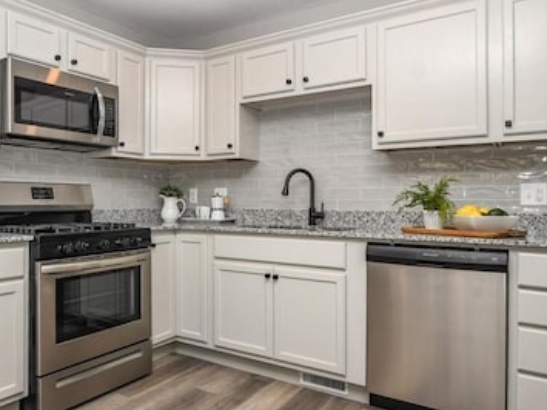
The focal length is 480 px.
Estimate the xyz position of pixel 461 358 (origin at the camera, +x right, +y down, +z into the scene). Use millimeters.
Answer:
(859, 710, 2379)

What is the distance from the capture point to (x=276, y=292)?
2887mm

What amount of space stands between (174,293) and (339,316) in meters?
1.16

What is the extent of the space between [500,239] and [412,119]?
0.85 metres

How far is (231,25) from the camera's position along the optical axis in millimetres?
3770

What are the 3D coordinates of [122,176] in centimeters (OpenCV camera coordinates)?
(-117, -22, 361)

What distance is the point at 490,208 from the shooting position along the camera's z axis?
2.76 metres

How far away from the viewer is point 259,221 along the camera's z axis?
145 inches

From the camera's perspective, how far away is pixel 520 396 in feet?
7.45

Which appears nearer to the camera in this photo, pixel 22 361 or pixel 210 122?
pixel 22 361

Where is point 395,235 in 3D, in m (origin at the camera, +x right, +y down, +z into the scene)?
(0.63, 0.16, 2.66)

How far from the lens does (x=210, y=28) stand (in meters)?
3.83

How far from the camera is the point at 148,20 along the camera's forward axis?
3581mm

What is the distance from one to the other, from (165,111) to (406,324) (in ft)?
7.05

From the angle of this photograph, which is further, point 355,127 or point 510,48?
point 355,127

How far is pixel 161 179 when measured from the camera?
157 inches

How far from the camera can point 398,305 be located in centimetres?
251

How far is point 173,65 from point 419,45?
1702 mm

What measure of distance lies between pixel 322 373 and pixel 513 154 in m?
1.62

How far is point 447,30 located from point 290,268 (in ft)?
5.16

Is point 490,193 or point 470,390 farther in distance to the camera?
point 490,193

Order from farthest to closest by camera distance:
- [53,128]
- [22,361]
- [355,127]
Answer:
[355,127] → [53,128] → [22,361]

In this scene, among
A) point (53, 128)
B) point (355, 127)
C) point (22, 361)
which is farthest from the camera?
point (355, 127)
